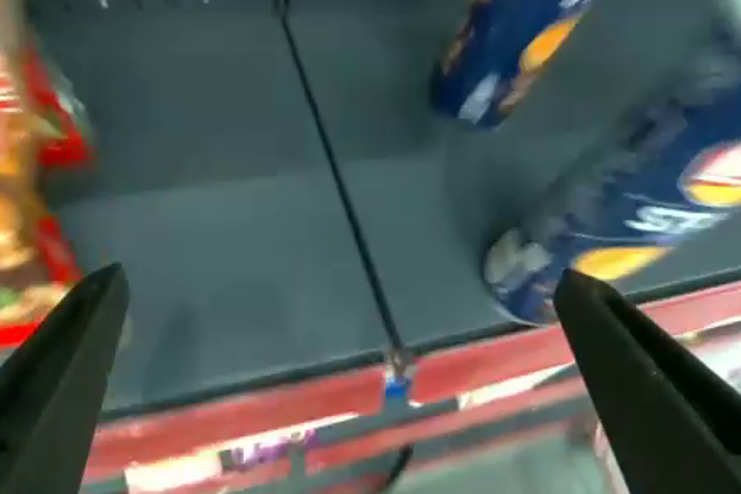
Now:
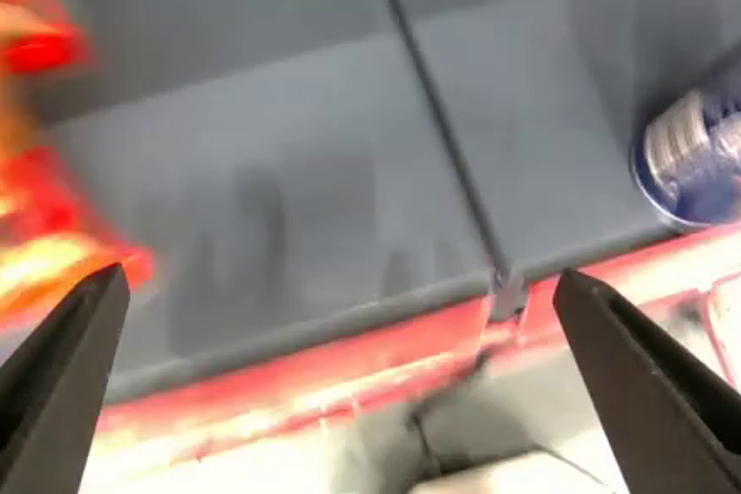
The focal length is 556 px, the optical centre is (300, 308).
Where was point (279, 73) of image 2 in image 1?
[236, 183]
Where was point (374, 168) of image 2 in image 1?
[306, 264]
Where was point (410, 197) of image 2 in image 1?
[333, 289]
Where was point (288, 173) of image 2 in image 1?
[237, 262]
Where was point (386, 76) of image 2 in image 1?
[320, 195]
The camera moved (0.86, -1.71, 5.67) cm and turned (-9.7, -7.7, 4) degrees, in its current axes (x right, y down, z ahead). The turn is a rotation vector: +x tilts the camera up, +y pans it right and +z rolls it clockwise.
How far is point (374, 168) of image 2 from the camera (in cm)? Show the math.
Same point in image 1: (306, 264)
Lens distortion: small
With the camera's turn undone = (306, 264) rotated by (9.7, 7.7, -4) degrees = (376, 163)
Shift in y = 163 - 168 = -5 px, too small to triangulate
Depth ~ 27.8 cm
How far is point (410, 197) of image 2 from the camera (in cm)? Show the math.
Same point in image 1: (333, 289)
Lens distortion: small
With the camera's turn undone = (333, 289) rotated by (9.7, 7.7, -4) degrees = (406, 187)
Shift in y = 187 - 197 = -10 px
Pixels from centre = 187 - 308 = -121 px
Depth = (focal length * move down - pixels from centre * move ahead) / shift = (556 * (-1.71) - (-121) * 5.67) / (-10) = (-950.76 - (-686.07)) / (-10) = -264.69 / (-10) = 26.5 cm
